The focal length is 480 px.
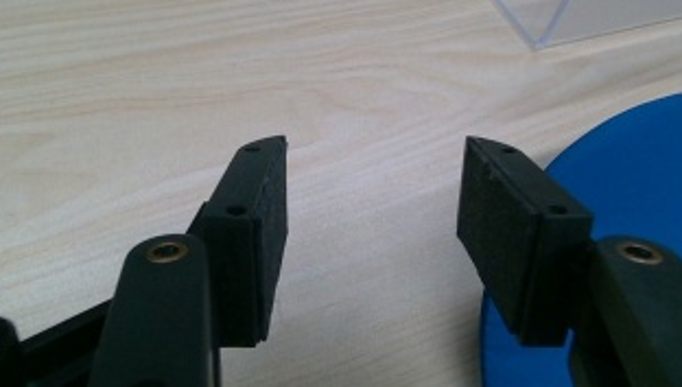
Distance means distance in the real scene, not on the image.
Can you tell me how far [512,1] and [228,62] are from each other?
133 mm

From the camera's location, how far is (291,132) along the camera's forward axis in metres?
0.168

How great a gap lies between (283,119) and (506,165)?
96 millimetres

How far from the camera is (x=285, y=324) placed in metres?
0.134

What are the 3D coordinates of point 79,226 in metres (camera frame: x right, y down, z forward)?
(-0.079, 0.010, 0.143)

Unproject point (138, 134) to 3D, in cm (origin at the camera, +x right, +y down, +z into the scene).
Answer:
(-6.9, -2.0, 16.2)

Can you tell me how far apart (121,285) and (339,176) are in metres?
0.101

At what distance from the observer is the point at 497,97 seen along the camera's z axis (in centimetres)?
18.6

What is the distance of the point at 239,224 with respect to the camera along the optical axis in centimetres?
7.7

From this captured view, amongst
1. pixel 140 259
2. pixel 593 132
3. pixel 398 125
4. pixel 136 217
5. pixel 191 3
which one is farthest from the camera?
pixel 191 3

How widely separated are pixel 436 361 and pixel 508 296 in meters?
0.054

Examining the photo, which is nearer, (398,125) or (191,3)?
(398,125)

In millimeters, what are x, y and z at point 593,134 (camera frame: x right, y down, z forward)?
(67, -16, 125)

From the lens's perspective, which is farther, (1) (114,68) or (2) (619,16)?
(2) (619,16)

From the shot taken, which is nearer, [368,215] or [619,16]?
[368,215]

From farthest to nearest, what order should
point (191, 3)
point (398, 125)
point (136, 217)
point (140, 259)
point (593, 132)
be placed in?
point (191, 3) > point (398, 125) > point (136, 217) > point (593, 132) > point (140, 259)

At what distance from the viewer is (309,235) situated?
0.149 metres

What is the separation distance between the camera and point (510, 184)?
0.087m

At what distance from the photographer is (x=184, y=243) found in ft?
0.247

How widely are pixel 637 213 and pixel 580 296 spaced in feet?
0.234

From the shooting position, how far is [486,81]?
19.0 centimetres

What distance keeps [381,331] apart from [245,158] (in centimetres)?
6.7

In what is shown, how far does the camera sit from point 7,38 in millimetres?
179
